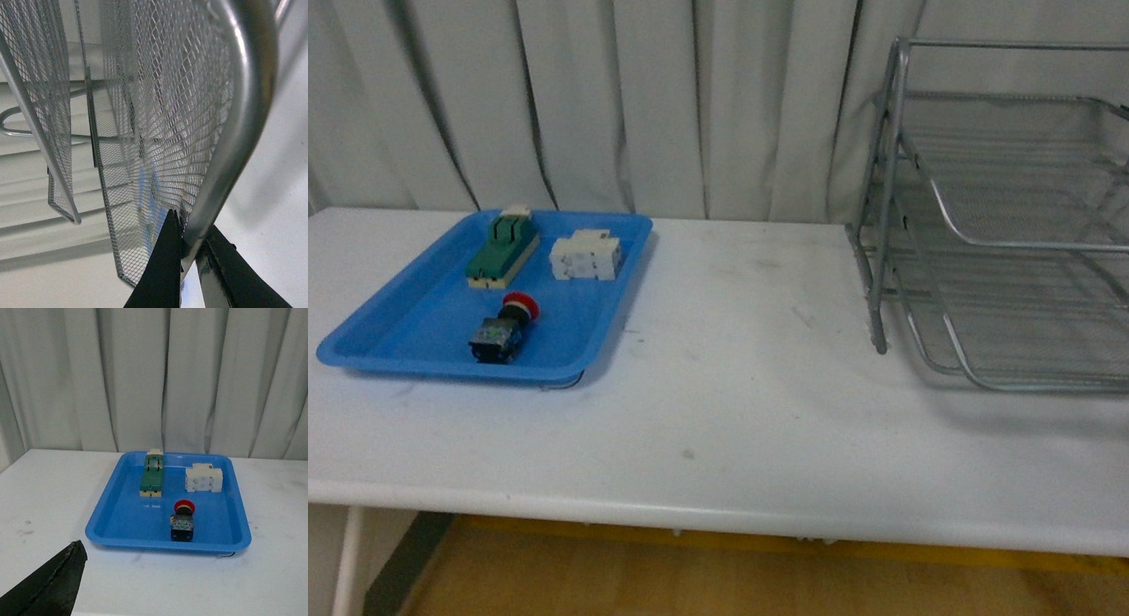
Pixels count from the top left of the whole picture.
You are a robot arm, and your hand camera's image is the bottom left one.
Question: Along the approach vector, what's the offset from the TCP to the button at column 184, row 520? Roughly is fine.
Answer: 31 cm

